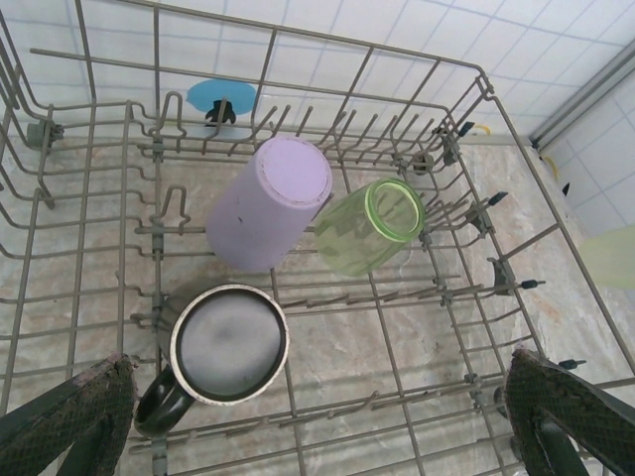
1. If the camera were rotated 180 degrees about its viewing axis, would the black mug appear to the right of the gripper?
yes
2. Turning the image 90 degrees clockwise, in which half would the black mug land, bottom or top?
top
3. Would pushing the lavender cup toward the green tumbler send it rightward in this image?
yes
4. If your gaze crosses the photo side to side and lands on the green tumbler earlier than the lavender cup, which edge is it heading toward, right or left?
left
